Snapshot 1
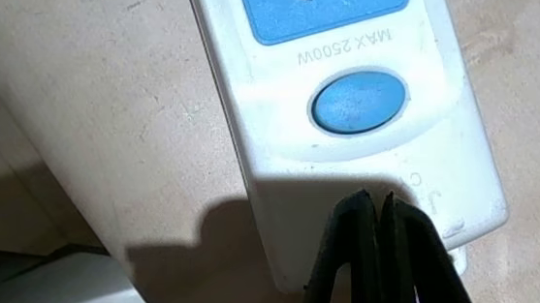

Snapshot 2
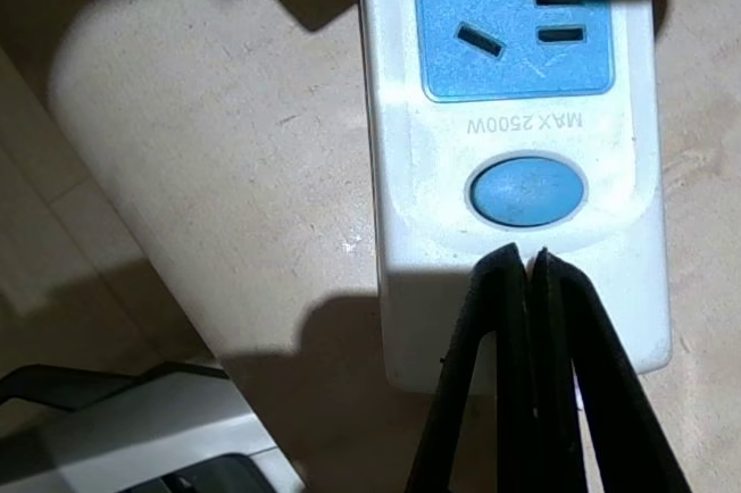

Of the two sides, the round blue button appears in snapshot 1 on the right.
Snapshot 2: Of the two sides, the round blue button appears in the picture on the right.
